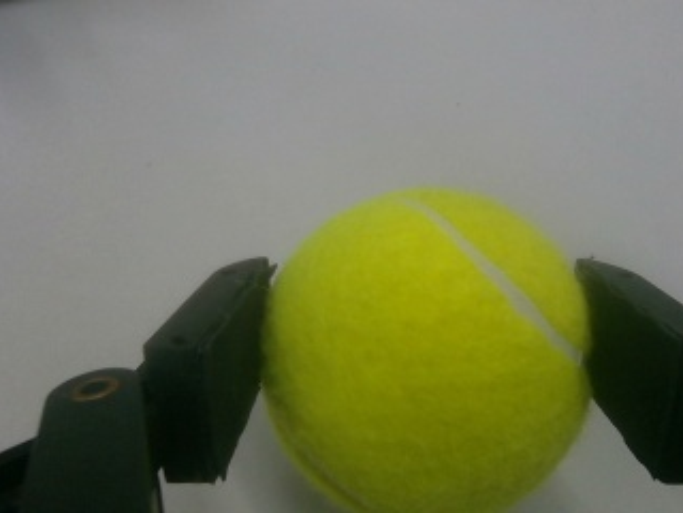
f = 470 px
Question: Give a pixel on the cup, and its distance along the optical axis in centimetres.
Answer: cup not found

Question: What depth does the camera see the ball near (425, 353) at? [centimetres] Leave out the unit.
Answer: 6.6

